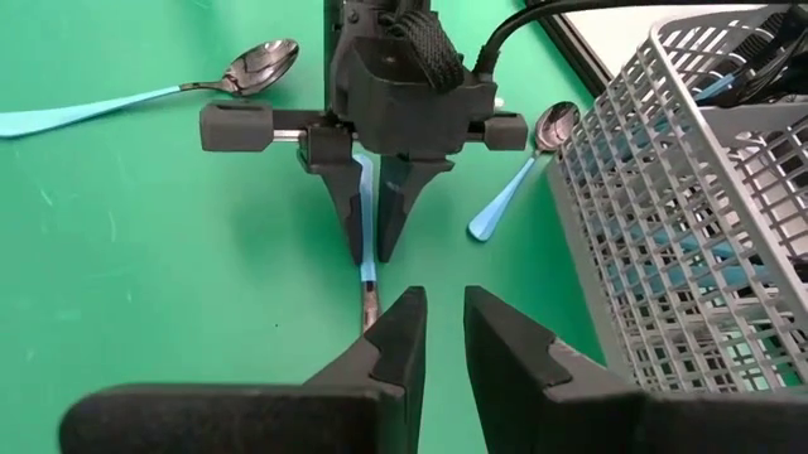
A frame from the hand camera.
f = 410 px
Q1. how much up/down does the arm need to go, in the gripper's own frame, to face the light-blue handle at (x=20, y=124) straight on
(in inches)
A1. Estimate: 1.1 in up.

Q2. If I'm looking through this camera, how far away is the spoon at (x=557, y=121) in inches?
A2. Depth: 14.0 in.

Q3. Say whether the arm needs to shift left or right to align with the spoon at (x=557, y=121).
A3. For the spoon at (x=557, y=121), it's right.

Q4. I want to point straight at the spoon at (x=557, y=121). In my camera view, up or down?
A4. Nudge it up.

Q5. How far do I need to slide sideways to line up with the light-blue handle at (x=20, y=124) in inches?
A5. 10.2 in left, approximately.

